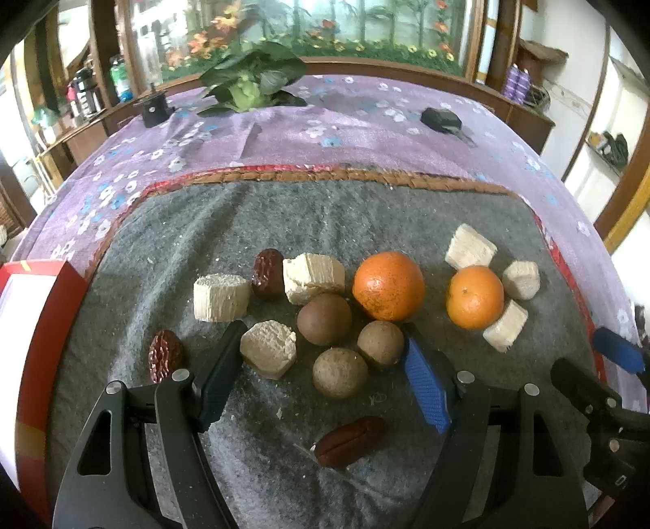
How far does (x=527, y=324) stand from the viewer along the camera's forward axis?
11.6 centimetres

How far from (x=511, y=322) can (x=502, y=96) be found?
144.2 centimetres

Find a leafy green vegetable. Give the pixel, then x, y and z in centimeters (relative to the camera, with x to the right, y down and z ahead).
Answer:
(252, 81), at (-9.4, -24.9, 26.3)

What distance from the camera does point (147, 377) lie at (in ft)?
0.314

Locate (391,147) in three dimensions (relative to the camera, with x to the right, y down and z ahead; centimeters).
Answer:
(6.8, -11.7, 22.0)

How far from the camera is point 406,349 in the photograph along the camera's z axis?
100mm

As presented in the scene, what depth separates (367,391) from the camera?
10.1 centimetres

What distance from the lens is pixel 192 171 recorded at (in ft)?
0.696

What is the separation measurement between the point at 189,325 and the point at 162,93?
46.1 cm

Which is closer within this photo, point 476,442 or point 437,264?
point 476,442

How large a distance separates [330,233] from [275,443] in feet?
0.397

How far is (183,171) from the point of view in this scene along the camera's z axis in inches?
8.36

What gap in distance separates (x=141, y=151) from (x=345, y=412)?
0.400 metres

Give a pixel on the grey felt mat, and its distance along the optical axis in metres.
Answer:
(325, 220), 0.163 metres

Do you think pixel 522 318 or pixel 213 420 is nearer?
pixel 213 420

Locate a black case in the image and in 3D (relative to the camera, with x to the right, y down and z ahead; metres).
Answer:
(441, 118), at (0.162, -0.200, 0.270)

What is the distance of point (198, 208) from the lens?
17.0cm

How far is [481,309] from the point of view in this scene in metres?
0.101

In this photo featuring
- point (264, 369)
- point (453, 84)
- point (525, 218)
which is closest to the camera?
point (264, 369)

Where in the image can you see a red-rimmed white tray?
[41, 326]

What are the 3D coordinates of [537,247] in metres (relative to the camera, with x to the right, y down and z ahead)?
(0.181, -0.015, 0.152)
